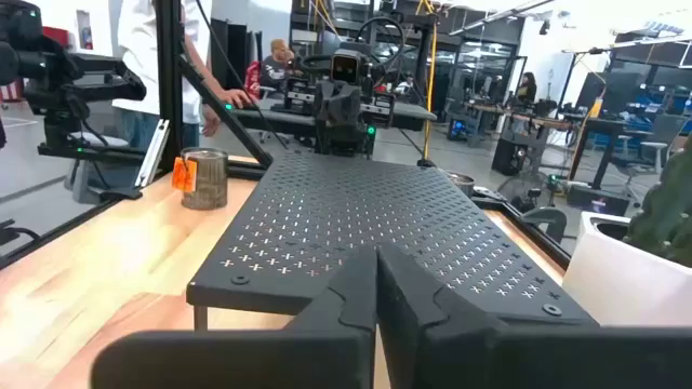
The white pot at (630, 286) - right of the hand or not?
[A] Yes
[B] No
[A]
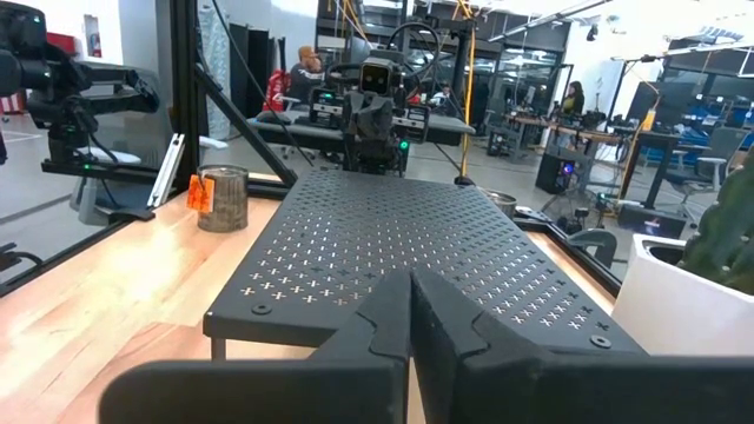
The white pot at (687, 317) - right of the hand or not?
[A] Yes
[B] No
[A]
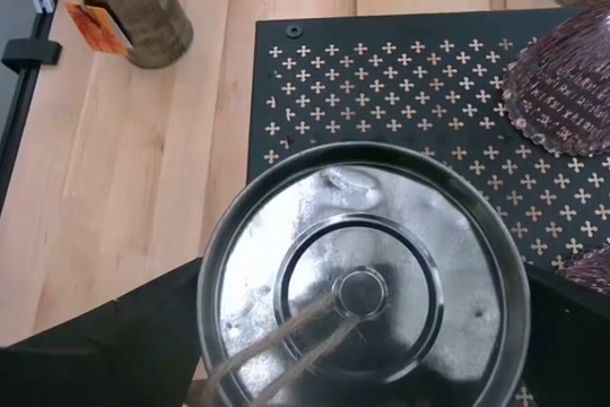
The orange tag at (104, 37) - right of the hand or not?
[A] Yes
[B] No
[B]
